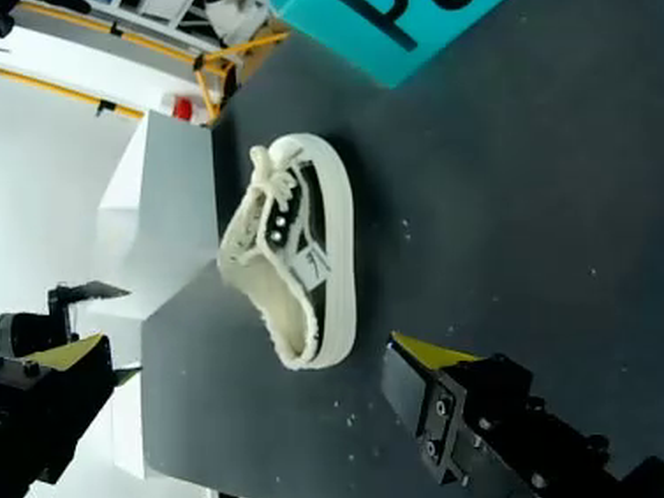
The point at (90, 90) is how far from the camera? Use a full sentence. Answer: Seen from the camera, the point at (90, 90) lies at a depth of 1.89 m.
Does the camera see the point at (169, 377) from a shorter distance than the point at (557, 176)? Return a boolean. Answer: False
More than 0.6 m between the camera and the point at (469, 254)? Return a boolean. Answer: False
Which is at less depth: the point at (169, 101) or the point at (162, 13)? Use a full sentence. Answer: Of the point at (169, 101) and the point at (162, 13), the shallower in depth is the point at (162, 13).
Distance from the point at (180, 80) to the point at (162, 13)? Reply in plain English. Answer: Straight-line distance, the point at (162, 13) to the point at (180, 80): 0.48 m.
Q: distance between the point at (469, 254) and the point at (169, 377)? Reply in plain English. Answer: Straight-line distance, the point at (469, 254) to the point at (169, 377): 0.60 m.
